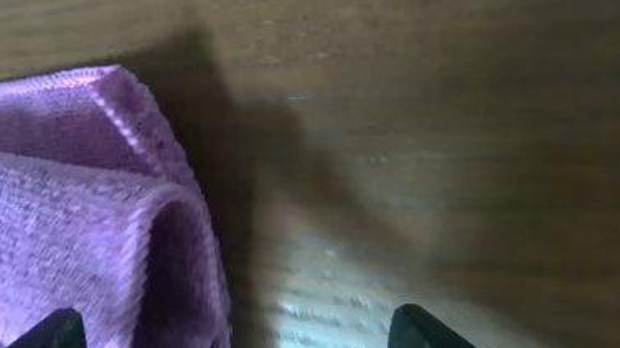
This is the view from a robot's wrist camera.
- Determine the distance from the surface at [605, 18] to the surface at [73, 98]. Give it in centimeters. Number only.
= 12
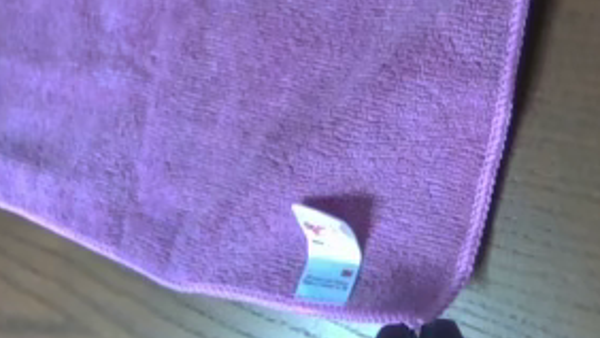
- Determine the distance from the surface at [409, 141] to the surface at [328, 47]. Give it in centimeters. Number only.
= 4
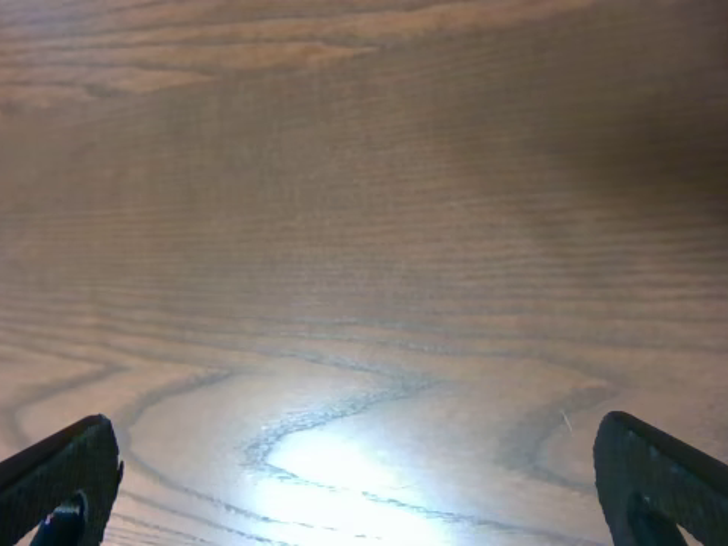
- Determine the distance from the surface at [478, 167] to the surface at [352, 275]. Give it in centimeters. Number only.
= 9
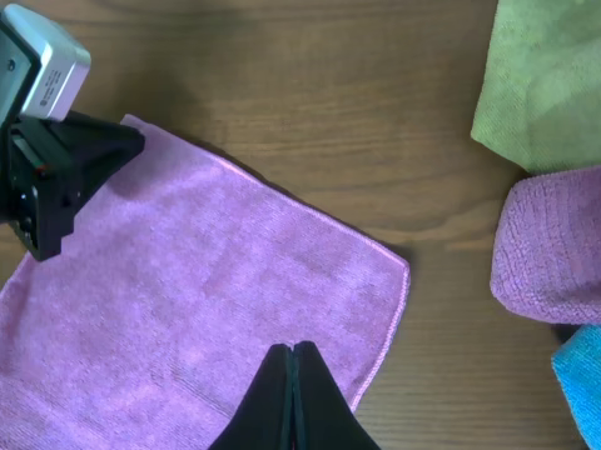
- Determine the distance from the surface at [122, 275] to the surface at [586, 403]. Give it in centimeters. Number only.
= 32
